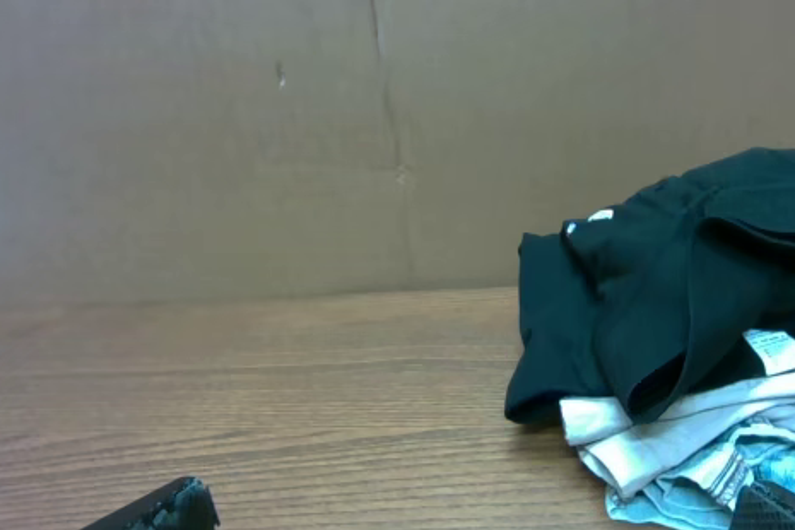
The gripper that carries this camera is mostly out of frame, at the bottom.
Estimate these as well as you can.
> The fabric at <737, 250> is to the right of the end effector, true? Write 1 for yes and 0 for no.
1
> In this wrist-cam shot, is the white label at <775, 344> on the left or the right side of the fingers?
Right.
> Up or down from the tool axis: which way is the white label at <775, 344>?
Down.
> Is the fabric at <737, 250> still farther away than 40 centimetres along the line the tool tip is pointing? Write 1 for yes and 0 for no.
0
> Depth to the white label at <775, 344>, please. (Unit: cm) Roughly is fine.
32 centimetres.
